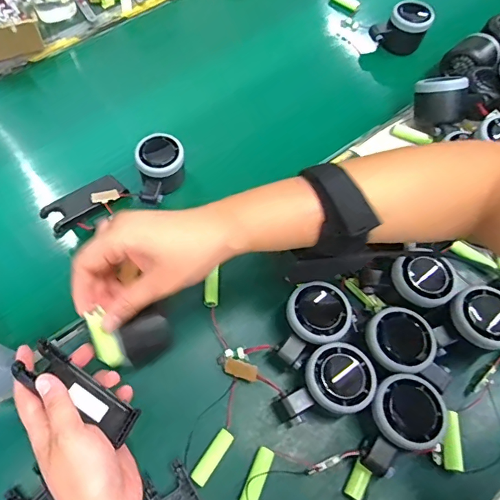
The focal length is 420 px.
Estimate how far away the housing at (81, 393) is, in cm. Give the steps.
Edges: (15, 359), (124, 444)
Real span ≈ 11.1 cm
Span in the image = sqrt((124 - 15)^2 + (444 - 359)^2) = 138 px
Depth = focal length * real span / span in the image = 420 * 11.1 / 138 = 33.8 cm
